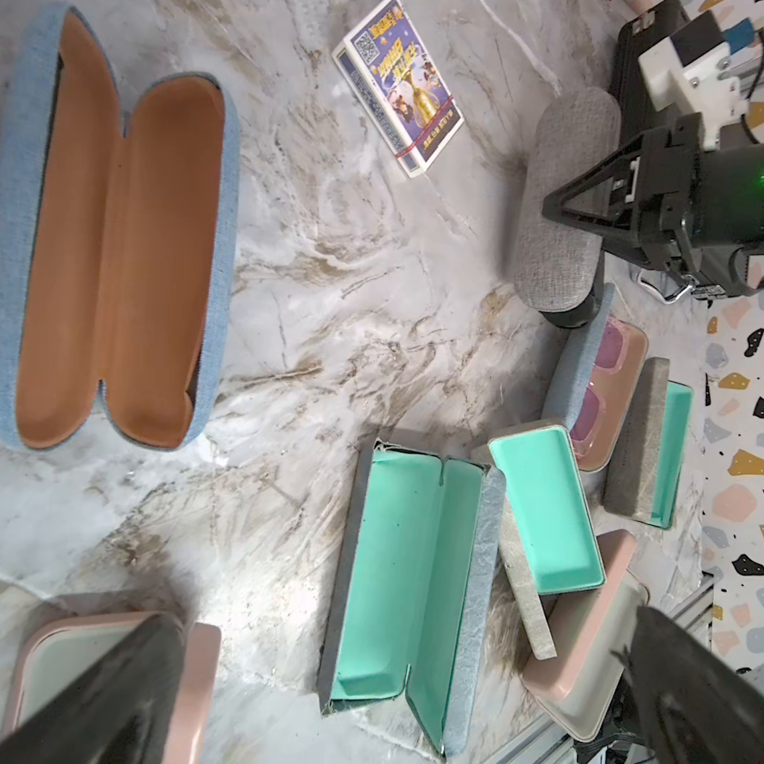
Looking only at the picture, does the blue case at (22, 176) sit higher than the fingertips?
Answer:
yes
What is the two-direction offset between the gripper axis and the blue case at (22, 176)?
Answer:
5.1 in left, 3.0 in up
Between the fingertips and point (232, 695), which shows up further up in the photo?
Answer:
the fingertips
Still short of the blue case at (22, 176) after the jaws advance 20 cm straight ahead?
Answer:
no
